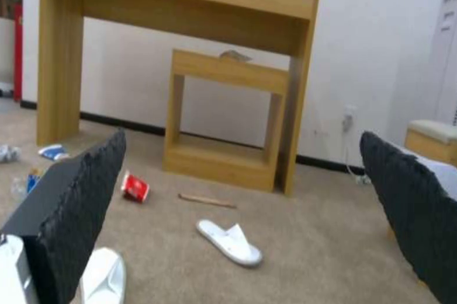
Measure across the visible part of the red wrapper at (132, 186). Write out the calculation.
Real size ~ 10.5 cm
Opposite edges: (123, 183), (148, 192)
Apparent size = sqrt((148 - 123)**2 + (192 - 183)**2) = 27 px
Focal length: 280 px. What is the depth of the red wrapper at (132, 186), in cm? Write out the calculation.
Distance = focal length * real size / apparent size = 280 * 10.5 / 27 = 108.9 cm
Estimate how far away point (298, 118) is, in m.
1.394
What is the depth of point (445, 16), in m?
1.545
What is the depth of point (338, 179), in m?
1.903
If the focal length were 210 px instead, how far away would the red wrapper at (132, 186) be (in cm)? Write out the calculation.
Distance = focal length * real size / apparent size = 210 * 10.5 / 27 = 81.7 cm
